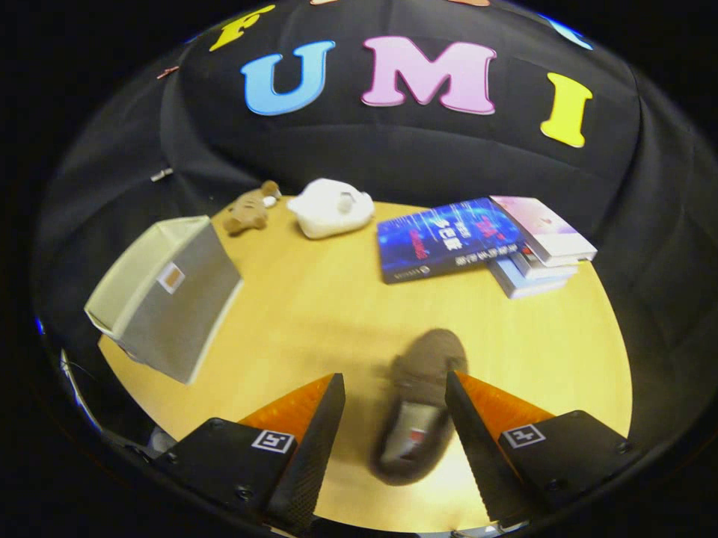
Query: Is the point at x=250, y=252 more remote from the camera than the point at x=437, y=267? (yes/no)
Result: yes
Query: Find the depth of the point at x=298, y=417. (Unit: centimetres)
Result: 8.9 centimeters
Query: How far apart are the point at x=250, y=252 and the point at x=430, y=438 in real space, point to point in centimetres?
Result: 56.0 centimeters
